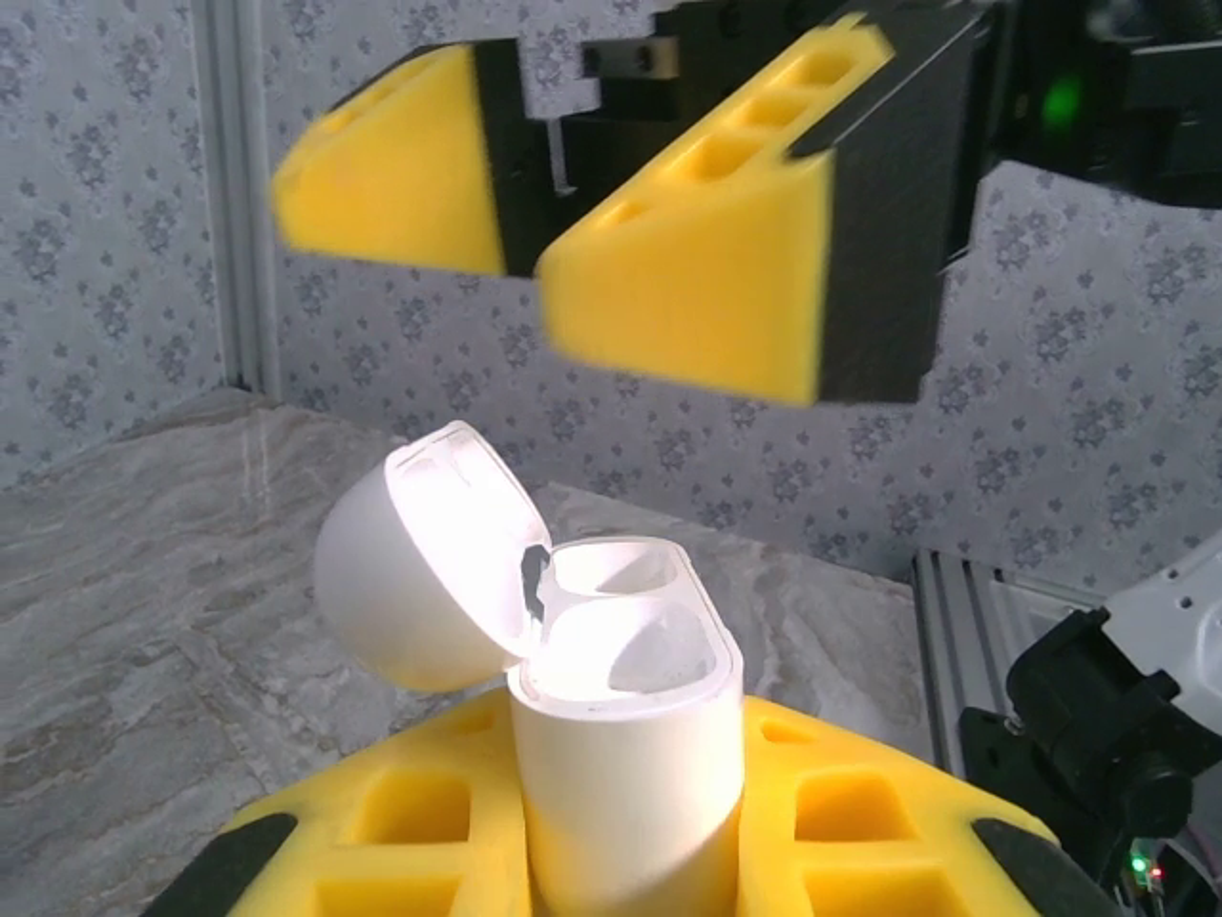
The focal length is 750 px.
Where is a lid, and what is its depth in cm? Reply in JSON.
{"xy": [426, 553], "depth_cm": 5.9}
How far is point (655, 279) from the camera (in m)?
0.10
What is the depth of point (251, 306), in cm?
79.0
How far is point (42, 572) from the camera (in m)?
0.51
